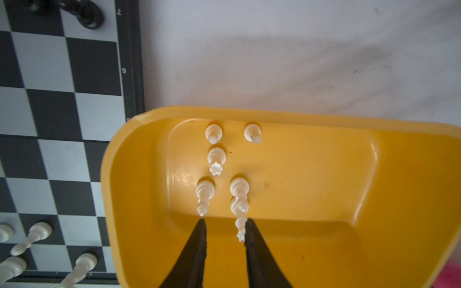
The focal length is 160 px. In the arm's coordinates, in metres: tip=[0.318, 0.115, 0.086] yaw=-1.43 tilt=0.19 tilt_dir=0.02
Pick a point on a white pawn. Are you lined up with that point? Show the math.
White pawn: at (40, 230)
Spot straight below the gripper: (220, 169)
Error right in the picture ≈ -0.168 m
Error up in the picture ≈ -0.046 m
Picture right, in the arm's axes = (cos(yaw), sin(yaw)) = (cos(-1.43), sin(-1.43)) = (0.140, -0.990)
Picture up, in the arm's axes = (-sin(yaw), cos(yaw)) = (0.990, 0.140)
Move = error right × picture right + error up × picture up = -0.168 × (0.140, -0.990) + (-0.046) × (0.990, 0.140) = (-0.069, 0.160) m
New position = tip + move = (0.318, 0.115) + (-0.069, 0.160) = (0.249, 0.275) m
Length of the move = √((-0.069)² + 0.160²) = 0.174 m
Lined up (within 0.02 m)? 0.174 ≥ 0.02, so no
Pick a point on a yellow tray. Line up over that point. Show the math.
Yellow tray: at (354, 195)
Spot straight below the gripper: (220, 169)
Error right in the picture ≈ 0.147 m
Error up in the picture ≈ -0.033 m
Picture right, in the arm's axes = (cos(yaw), sin(yaw)) = (cos(-1.43), sin(-1.43)) = (0.140, -0.990)
Picture up, in the arm's axes = (-sin(yaw), cos(yaw)) = (0.990, 0.140)
Move = error right × picture right + error up × picture up = 0.147 × (0.140, -0.990) + (-0.033) × (0.990, 0.140) = (-0.012, -0.150) m
New position = tip + move = (0.318, 0.115) + (-0.012, -0.150) = (0.306, -0.035) m
Length of the move = √((-0.012)² + (-0.150)²) = 0.150 m
Already lined up (within 0.02 m)? 0.150 ≥ 0.02, so no
